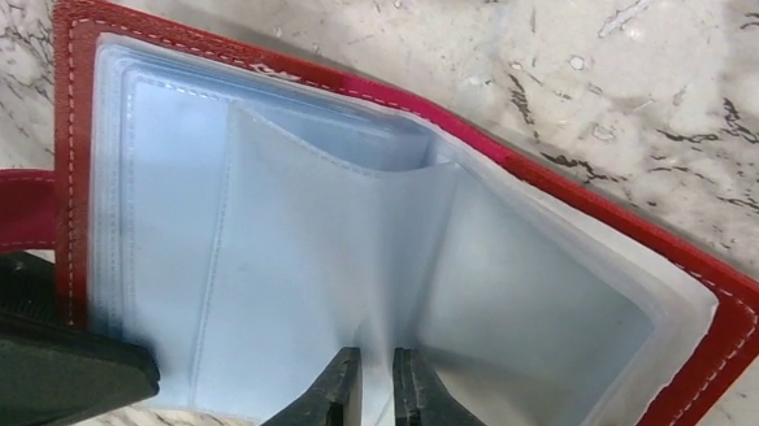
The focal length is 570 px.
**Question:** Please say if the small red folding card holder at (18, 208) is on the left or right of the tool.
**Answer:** Left.

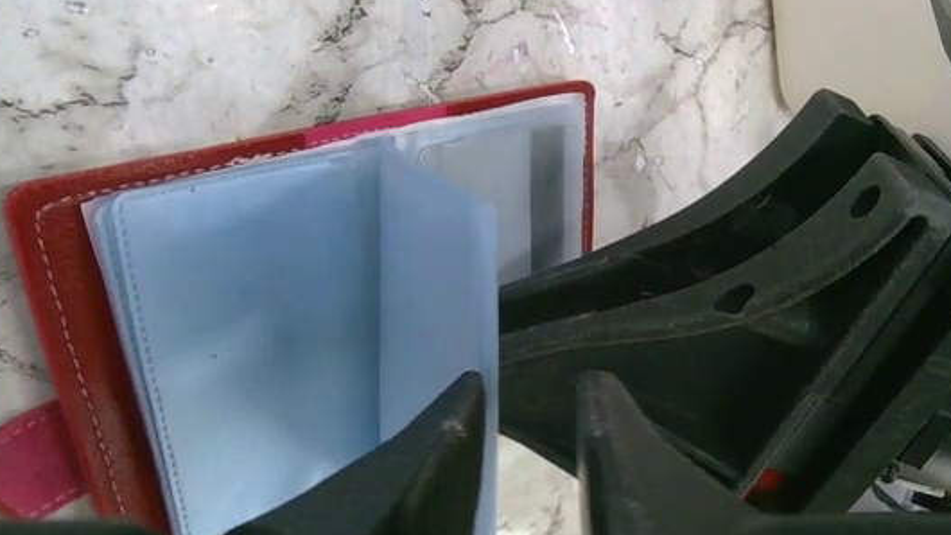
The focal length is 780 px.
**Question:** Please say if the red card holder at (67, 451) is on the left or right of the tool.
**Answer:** Left.

